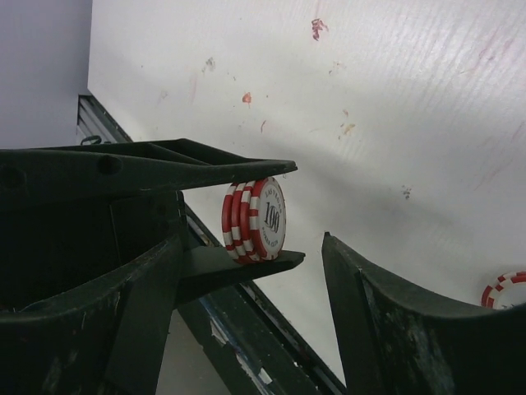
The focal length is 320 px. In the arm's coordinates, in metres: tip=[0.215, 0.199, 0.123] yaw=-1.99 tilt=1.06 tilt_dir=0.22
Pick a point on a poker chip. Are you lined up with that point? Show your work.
Poker chip: pixel (267, 218)
Where the gripper would land if it went straight down: (251, 242)
Gap right in the image: about 0.008 m
Gap up in the image: about 0.012 m
Image right, in the arm's axes = (cos(yaw), sin(yaw)) = (cos(-1.99), sin(-1.99)) = (-0.407, -0.913)
Image up, in the arm's axes = (-sin(yaw), cos(yaw)) = (0.913, -0.407)
Move = gap right * image right + gap up * image up = 0.008 * (-0.407, -0.913) + 0.012 * (0.913, -0.407) = (0.008, -0.012) m
Goal = tip + move = (0.215, 0.199) + (0.008, -0.012) = (0.223, 0.187) m
Distance to move = sqrt(0.008^2 + (-0.012)^2) = 0.014 m
Lined up (within 0.02 m)? 0.014 < 0.02, so yes
